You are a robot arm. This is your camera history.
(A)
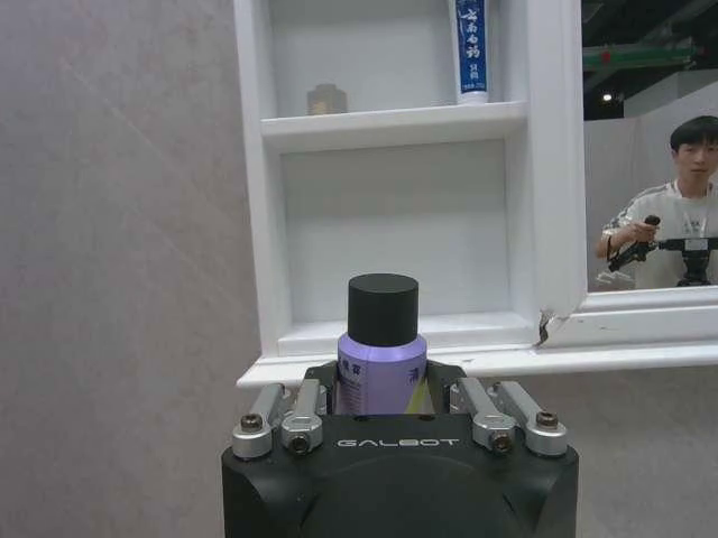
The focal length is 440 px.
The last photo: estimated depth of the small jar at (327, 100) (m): 0.467
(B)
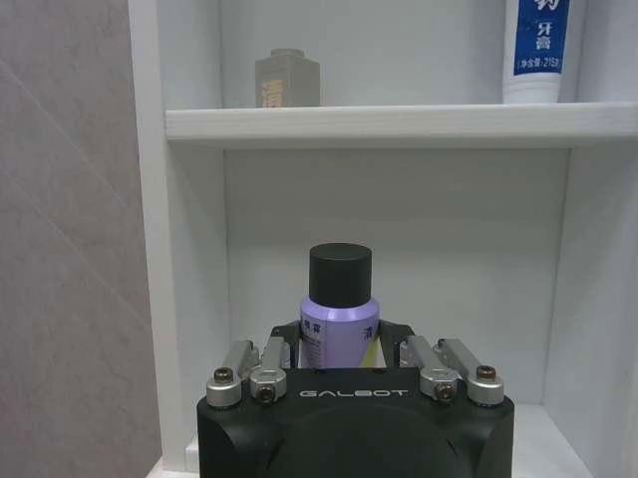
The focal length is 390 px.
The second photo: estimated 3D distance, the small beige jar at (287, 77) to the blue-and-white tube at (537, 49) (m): 0.154
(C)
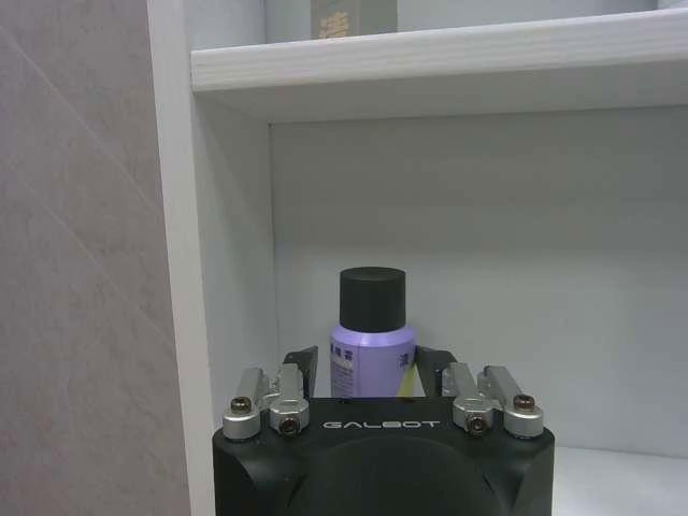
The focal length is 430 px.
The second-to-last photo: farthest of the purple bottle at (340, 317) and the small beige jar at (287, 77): small beige jar
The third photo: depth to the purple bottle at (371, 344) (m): 0.204
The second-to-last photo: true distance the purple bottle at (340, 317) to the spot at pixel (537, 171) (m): 0.204
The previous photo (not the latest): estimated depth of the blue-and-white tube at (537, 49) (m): 0.235
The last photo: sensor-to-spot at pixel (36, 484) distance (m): 0.390
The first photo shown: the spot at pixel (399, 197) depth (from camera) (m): 0.534
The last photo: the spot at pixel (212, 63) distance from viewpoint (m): 0.179
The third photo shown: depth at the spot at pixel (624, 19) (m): 0.145
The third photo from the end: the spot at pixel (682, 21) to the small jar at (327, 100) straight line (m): 0.367
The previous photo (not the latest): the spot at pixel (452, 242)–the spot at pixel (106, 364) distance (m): 0.352
